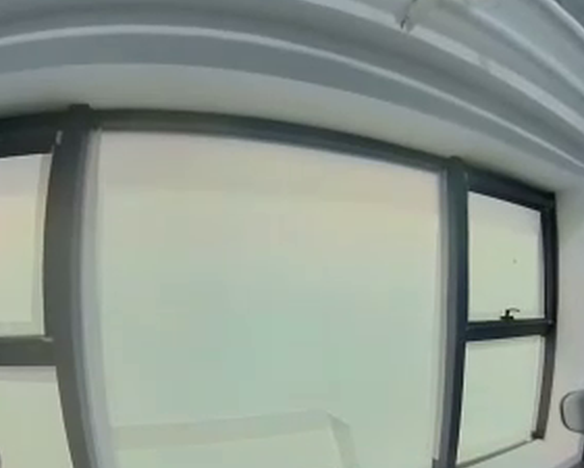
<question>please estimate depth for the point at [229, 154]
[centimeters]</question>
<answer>134.2 cm</answer>
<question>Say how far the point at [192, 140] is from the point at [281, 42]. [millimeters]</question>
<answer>513 mm</answer>
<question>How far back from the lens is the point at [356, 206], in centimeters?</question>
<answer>144.6 cm</answer>
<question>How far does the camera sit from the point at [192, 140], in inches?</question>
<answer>51.8 in</answer>
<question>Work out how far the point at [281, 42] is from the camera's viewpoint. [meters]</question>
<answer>1.108 m</answer>
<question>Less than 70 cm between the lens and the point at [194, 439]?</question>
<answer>no</answer>
